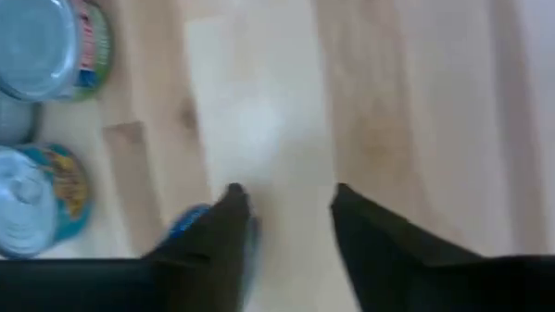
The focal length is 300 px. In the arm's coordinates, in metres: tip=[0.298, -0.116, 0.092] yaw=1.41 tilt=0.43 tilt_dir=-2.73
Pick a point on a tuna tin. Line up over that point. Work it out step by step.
Tuna tin: at (29, 195)
Spot straight below the gripper: (308, 179)
Gap right in the picture ≈ -0.187 m
Gap up in the picture ≈ -0.013 m
Picture right, in the arm's axes = (cos(yaw), sin(yaw)) = (cos(1.41), sin(1.41)) = (0.160, 0.987)
Picture up, in the arm's axes = (-sin(yaw), cos(yaw)) = (-0.987, 0.160)
Move = gap right · picture right + gap up · picture up = -0.187 · (0.160, 0.987) + (-0.013) · (-0.987, 0.160) = (-0.017, -0.187) m
Goal = tip + move = (0.298, -0.116) + (-0.017, -0.187) = (0.281, -0.303) m
Distance to move = √((-0.017)² + (-0.187)²) = 0.188 m
Lined up to begin with (within 0.02 m)? 0.188 ≥ 0.02, so no
